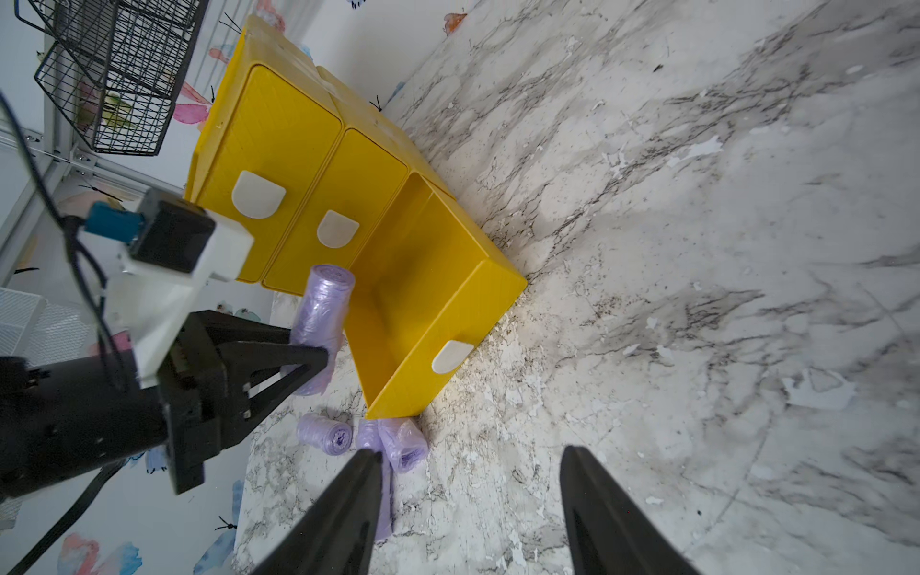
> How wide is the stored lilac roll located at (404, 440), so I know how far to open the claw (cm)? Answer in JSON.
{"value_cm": 3.8}
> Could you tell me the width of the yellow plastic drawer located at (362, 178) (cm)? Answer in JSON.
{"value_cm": 6.9}
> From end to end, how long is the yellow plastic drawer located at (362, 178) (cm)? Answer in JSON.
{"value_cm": 18.0}
